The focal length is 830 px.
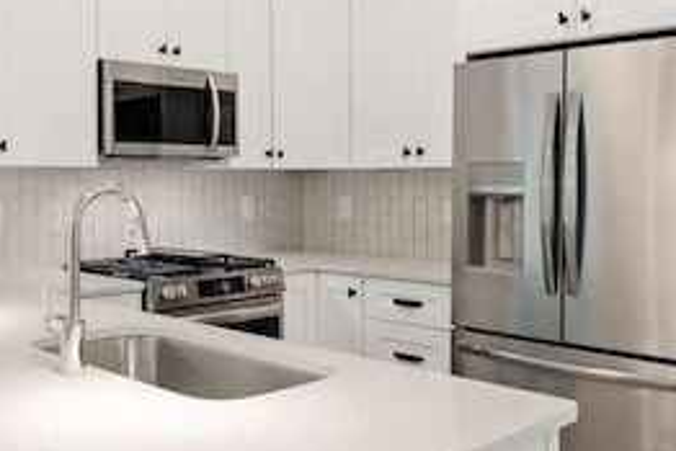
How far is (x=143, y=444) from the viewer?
1.21m

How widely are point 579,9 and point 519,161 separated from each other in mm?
579

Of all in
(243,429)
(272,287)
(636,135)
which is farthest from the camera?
(272,287)

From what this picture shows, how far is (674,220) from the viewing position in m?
2.84

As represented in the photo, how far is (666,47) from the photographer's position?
2835 mm

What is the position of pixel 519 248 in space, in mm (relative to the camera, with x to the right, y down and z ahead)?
(634, 78, 3162)

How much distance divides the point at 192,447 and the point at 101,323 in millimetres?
976

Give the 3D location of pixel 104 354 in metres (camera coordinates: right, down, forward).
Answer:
(-0.59, 0.33, 2.06)

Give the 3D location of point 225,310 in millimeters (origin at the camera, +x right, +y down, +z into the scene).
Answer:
(-456, 335, 3294)

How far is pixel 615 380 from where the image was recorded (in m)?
2.98

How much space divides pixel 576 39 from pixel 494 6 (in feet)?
1.16

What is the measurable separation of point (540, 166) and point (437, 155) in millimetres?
826

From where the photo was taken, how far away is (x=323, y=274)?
3.87 metres

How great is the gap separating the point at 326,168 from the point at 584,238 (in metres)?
1.58

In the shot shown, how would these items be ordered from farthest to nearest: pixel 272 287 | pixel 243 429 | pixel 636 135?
pixel 272 287
pixel 636 135
pixel 243 429

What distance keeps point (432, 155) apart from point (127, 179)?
4.62 ft

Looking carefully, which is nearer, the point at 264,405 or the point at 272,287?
the point at 264,405

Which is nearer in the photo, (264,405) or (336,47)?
(264,405)

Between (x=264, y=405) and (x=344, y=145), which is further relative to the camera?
(x=344, y=145)

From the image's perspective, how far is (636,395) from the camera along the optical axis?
2950 mm

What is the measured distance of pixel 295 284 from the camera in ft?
12.4

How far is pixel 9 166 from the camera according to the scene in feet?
10.1

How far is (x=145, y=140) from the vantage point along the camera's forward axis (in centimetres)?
344
